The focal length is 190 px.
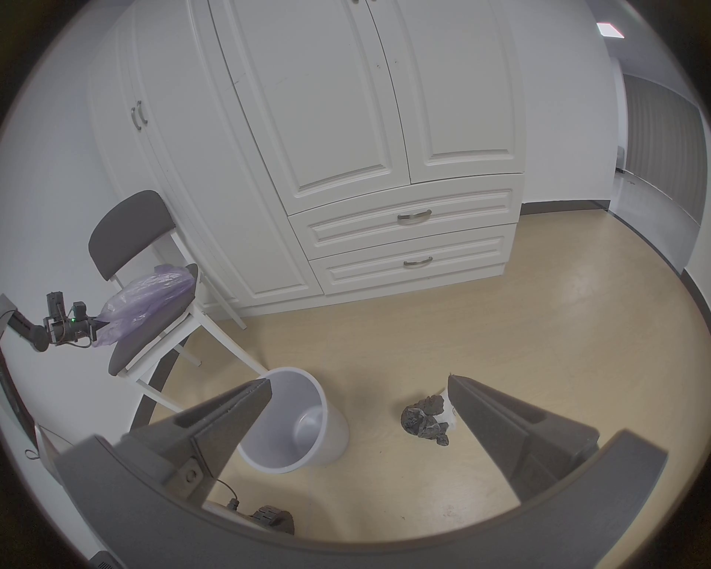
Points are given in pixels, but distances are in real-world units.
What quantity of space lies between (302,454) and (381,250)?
694 mm

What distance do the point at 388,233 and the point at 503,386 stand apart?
0.595 metres

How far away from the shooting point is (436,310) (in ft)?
2.316

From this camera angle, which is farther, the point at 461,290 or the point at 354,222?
the point at 461,290

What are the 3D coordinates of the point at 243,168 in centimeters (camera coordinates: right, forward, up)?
(-34.0, 47.8, 35.4)

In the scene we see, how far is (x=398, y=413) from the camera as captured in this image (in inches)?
18.77

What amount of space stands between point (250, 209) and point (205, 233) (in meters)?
0.249

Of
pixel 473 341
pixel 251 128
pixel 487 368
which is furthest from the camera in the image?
pixel 473 341

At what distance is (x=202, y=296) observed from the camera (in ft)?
2.868

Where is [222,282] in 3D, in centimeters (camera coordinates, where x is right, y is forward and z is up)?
(-62.8, 79.4, 1.5)

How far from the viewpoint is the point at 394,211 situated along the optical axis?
1.866 feet

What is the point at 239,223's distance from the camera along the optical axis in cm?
60.0

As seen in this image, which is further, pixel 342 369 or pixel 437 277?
pixel 437 277

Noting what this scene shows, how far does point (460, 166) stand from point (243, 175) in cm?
65.3

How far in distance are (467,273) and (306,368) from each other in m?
0.737

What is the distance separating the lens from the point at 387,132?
422 mm

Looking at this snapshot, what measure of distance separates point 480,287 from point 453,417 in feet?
1.775

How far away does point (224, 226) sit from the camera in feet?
1.991

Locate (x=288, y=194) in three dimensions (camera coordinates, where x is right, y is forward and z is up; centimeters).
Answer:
(-20.5, 54.0, 28.0)

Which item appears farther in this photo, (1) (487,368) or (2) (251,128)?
(1) (487,368)

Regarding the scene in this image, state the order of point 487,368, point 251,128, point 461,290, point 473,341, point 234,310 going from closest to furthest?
point 251,128 < point 487,368 < point 473,341 < point 461,290 < point 234,310

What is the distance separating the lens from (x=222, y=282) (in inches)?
31.26

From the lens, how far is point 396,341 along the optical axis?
658 millimetres
